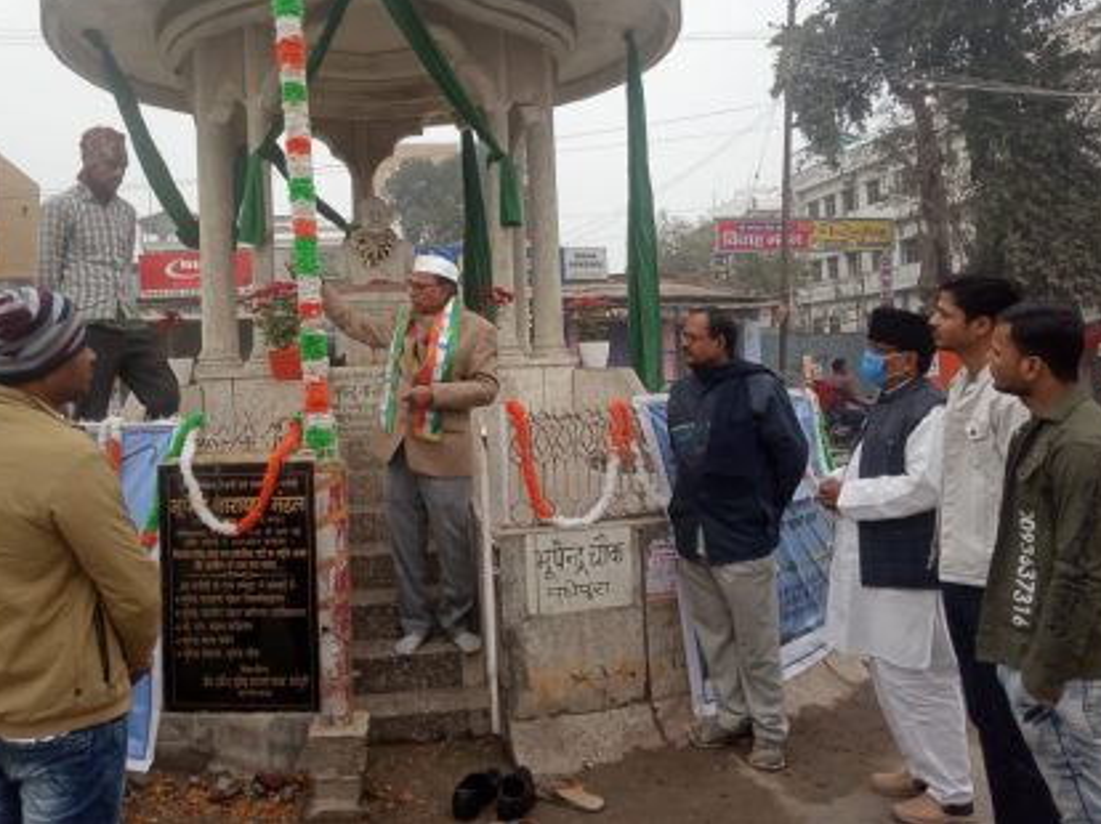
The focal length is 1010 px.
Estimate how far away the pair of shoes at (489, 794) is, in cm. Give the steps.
Edges: (452, 796), (537, 796)
Actual size: about 34.5 cm
Apparent size = 537 - 452 = 85 px
Depth = focal length * actual size / apparent size = 1010 * 34.5 / 85 = 409.9 cm
